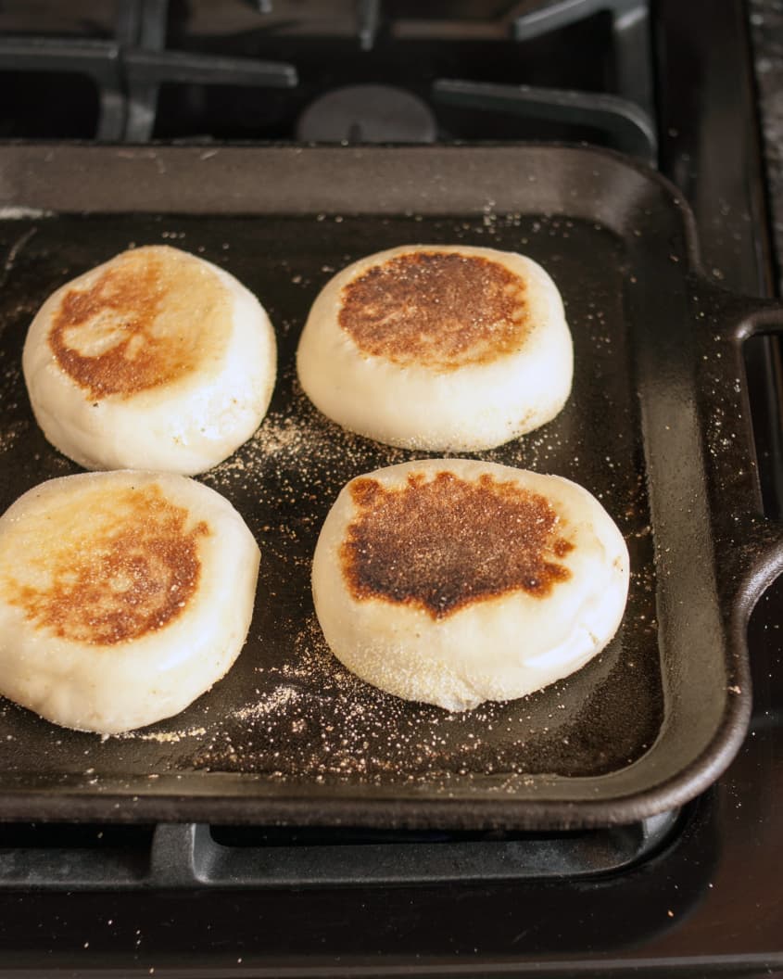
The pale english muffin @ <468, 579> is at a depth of 18.6 in.
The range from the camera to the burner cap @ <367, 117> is 25.4 in.
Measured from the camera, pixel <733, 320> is 21.0 in away.
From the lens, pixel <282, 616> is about 19.9 in away.
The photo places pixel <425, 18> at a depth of 27.2 in.
